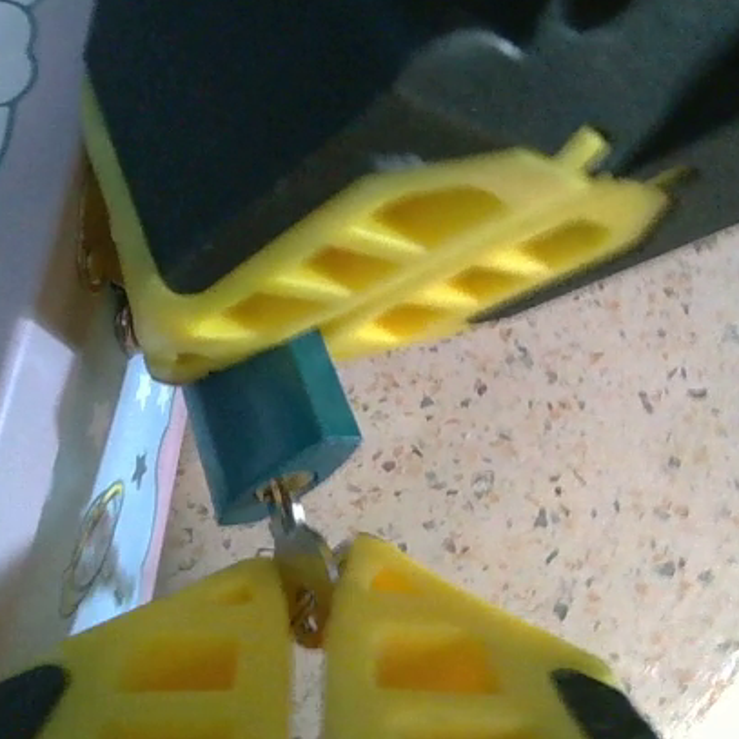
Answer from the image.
For a 3 centimeters opening, is the padlock at pixel (269, 427) narrow enough?

Yes.

what's the real distance the padlock at pixel (269, 427) to the key at pixel (293, 527)
Answer in a sentence.

It comes to 1.3 centimeters.

Give me the depth of the key at pixel (293, 527). Answer in a sentence.

The camera is 8.7 centimeters from the key at pixel (293, 527).

